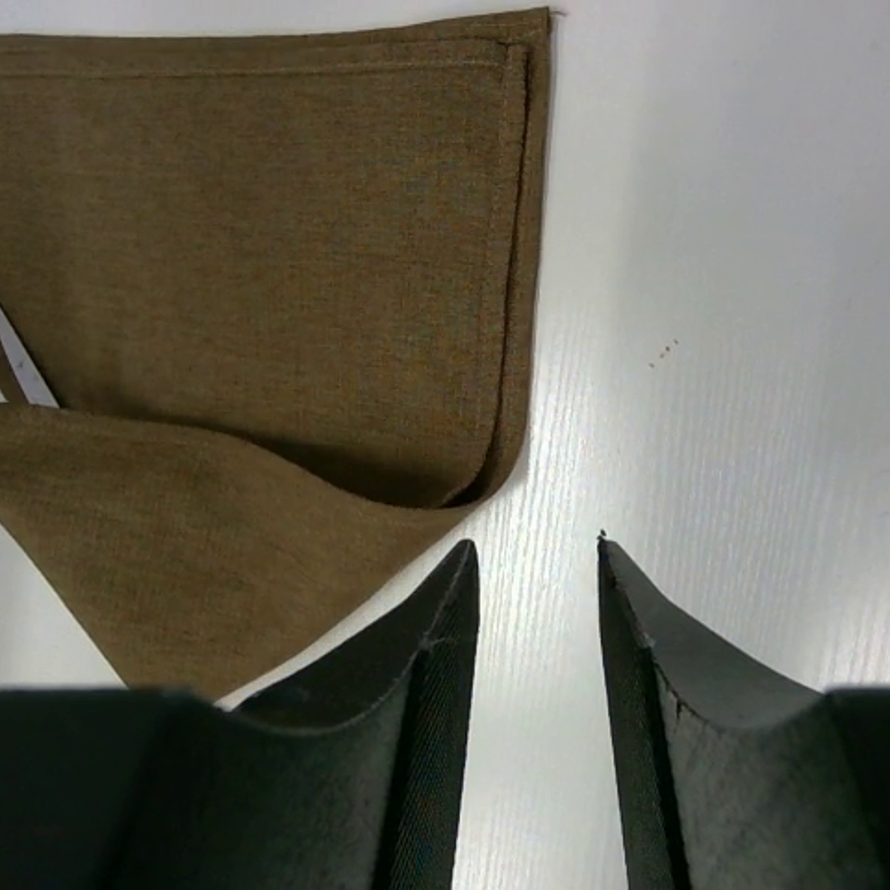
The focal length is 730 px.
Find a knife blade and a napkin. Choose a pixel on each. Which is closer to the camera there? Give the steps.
Knife blade: pixel (21, 362), depth: about 38.7 cm
Napkin: pixel (273, 243), depth: about 31.4 cm
Comparison: 31.4 < 38.7
Closer: napkin
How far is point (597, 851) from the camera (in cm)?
30.7
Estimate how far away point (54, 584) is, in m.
0.359
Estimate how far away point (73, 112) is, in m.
0.345
